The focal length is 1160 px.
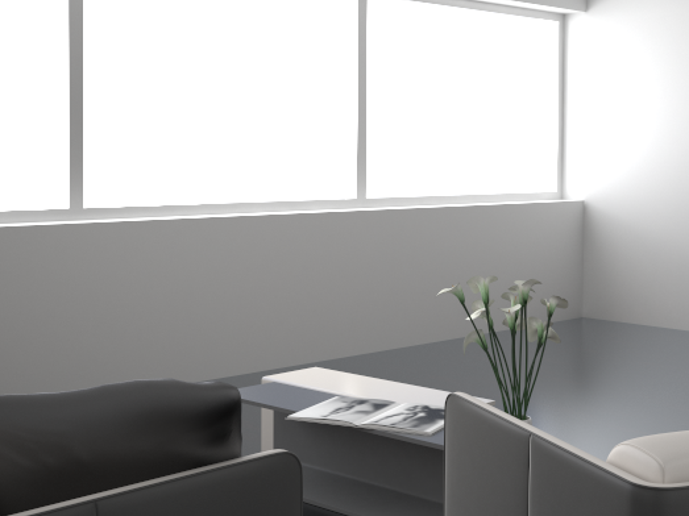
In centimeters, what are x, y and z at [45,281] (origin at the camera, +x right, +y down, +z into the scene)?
(-141, 10, 564)

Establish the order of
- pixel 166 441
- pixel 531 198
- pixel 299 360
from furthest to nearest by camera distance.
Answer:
pixel 531 198 → pixel 299 360 → pixel 166 441

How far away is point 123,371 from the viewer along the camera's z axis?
597 centimetres

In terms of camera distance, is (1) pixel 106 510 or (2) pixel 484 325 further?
(2) pixel 484 325

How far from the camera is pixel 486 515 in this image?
2.61 m

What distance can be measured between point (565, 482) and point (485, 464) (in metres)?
0.37

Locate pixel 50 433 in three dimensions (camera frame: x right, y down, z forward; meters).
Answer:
(-0.52, 0.31, 2.14)

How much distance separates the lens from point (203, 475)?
2.15m

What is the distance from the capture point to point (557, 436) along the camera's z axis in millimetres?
5033

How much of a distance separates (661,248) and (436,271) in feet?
5.68

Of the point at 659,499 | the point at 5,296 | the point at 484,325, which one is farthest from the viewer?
the point at 484,325

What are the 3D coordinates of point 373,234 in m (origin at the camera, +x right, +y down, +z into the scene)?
(0.18, -0.14, 7.06)

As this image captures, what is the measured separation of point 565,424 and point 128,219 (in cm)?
245

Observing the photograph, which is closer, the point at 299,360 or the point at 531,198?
the point at 299,360

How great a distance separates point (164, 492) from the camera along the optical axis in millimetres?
2084

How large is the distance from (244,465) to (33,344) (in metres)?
3.65

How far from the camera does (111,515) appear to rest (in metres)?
2.01

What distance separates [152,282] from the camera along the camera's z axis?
238 inches

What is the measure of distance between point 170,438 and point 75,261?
373 cm

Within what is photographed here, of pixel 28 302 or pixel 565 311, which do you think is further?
pixel 565 311

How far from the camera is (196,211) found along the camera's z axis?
6.43 m

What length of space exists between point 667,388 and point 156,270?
2714mm

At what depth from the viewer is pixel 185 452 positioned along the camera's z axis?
2168 mm
